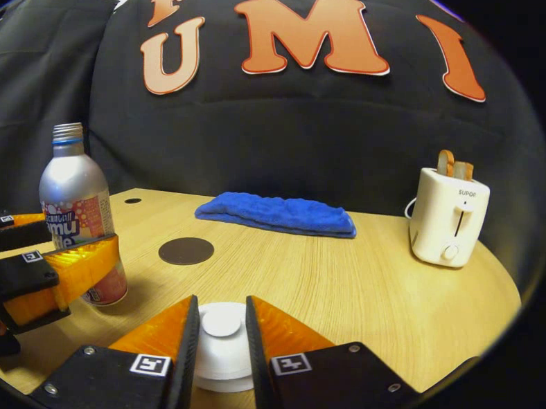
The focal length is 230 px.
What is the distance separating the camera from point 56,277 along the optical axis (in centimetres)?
7.1

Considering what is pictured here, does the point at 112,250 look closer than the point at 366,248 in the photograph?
Yes

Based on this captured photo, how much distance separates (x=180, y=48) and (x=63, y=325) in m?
0.846

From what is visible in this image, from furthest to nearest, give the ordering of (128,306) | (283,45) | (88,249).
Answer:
(283,45), (128,306), (88,249)

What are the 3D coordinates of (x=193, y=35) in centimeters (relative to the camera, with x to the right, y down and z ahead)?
(-20.6, -62.5, 48.2)

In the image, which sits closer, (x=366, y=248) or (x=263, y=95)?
(x=366, y=248)

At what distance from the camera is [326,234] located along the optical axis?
0.420 m

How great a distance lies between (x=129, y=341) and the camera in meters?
0.068

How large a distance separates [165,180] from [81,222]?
607mm

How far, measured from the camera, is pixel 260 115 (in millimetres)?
524

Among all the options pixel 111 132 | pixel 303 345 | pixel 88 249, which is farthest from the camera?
pixel 111 132

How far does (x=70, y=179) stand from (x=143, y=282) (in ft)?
0.618

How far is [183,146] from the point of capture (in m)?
0.619

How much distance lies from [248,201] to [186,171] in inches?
10.48

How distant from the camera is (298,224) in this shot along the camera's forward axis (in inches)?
16.95

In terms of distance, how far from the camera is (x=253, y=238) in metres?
0.399

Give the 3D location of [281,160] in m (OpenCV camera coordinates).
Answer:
(0.025, -0.124, 0.553)

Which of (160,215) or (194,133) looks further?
(194,133)

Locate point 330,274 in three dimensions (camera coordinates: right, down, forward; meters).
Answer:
(0.086, 0.111, 0.296)

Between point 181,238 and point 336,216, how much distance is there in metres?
0.312

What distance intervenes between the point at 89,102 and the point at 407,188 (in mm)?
1219

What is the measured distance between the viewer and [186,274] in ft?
0.885

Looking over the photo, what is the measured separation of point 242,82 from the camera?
502 millimetres
